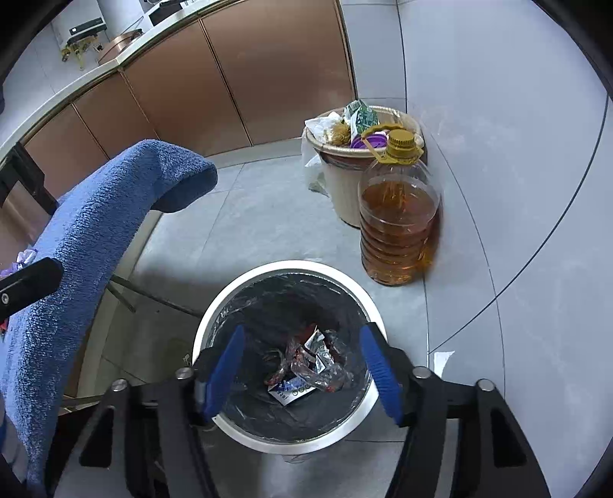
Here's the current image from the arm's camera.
Give me the depth of pixel (453,333). I need it in inches.
Answer: 12.6 inches
Which object has the greater depth, pixel (309,370) or pixel (450,147)?
Answer: Pixel (309,370)
Work out how far pixel (372,277) is from the camera's viewpoint. I need it in inches.
Answer: 22.2 inches
Which one is closer to the lens, pixel (259,304) or pixel (282,253), in this image?
Answer: Pixel (259,304)
Work out how far pixel (183,166) is from the camera's viewpoint. I need it in inches.
Answer: 11.8 inches
